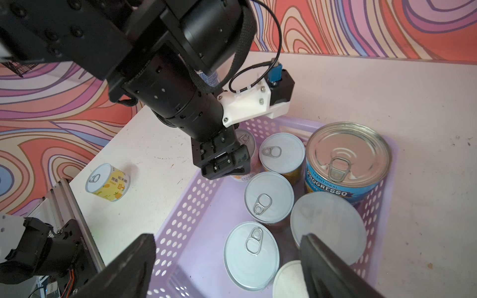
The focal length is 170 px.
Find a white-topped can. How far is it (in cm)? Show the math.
Position in the image: (250, 247)
Edge pixels: (223, 256), (279, 256)
Size in the image = 279 - 223 = 56 px
True size: about 7.6 cm
Depth = focal length * true size / size in the image = 170 * 7.6 / 56 = 23.1 cm
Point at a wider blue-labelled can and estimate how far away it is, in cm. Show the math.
Position in the image: (348, 152)
Edge pixels: (337, 194), (357, 124)
Size in the image = sqrt((357 - 337)^2 + (194 - 124)^2) = 73 px
True size: about 8.9 cm
Depth = focal length * true size / size in the image = 170 * 8.9 / 73 = 20.7 cm
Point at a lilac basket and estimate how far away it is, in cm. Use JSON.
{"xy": [189, 273], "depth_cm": 29.2}
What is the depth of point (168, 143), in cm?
49.4
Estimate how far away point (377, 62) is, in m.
0.409
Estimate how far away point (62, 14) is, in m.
0.100
